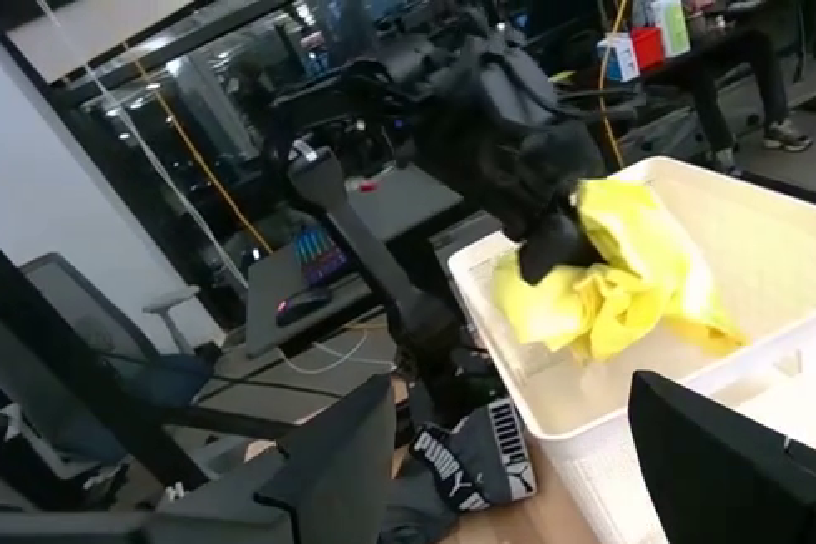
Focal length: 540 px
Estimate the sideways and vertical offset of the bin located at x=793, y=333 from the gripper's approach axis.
right: 19.9 cm and down: 8.8 cm
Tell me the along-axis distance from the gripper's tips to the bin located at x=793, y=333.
approx. 22.3 cm
